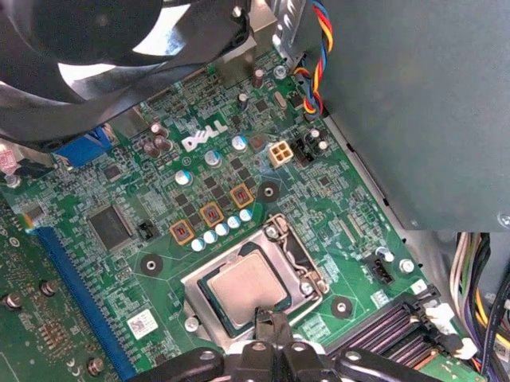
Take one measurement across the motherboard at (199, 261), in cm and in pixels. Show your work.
True span ~ 16.1 cm
Endpoints: (92, 327), (354, 168)
Span in the image = sqrt((354 - 92)**2 + (327 - 168)**2) = 306 px
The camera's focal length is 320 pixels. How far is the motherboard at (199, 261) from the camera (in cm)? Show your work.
Depth = focal length * true span / span in the image = 320 * 16.1 / 306 = 16.8 cm
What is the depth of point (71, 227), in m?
0.17
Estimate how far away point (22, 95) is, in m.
0.10
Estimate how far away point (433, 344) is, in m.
0.16
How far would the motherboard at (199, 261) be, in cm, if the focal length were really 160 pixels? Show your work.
Depth = focal length * true span / span in the image = 160 * 16.1 / 306 = 8.4 cm
